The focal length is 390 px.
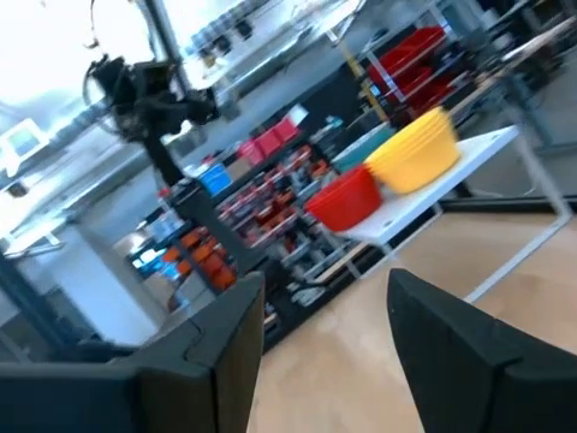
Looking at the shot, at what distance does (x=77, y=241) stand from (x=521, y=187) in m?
4.207

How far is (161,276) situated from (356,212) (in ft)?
13.665

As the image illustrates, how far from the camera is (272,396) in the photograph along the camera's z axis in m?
0.589

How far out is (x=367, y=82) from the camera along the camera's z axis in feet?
13.475

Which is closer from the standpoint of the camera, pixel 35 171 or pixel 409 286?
pixel 409 286

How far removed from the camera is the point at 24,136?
368.3 centimetres

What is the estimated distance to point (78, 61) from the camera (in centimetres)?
342.2

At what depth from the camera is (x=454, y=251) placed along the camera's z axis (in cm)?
60.5

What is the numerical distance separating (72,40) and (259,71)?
1893 mm

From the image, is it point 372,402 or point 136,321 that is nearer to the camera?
point 372,402

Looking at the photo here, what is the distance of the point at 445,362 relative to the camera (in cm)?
7.4

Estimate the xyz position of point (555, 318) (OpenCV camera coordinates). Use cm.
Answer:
(24.7, 9.4, 35.9)

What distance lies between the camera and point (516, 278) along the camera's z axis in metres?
0.448

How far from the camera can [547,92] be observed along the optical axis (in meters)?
3.928

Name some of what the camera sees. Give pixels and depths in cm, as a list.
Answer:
- rack (463, 167): 46.1 cm

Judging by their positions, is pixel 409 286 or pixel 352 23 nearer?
pixel 409 286

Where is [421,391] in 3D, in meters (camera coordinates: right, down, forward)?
(0.029, 0.038, 0.085)

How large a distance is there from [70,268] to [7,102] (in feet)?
5.798
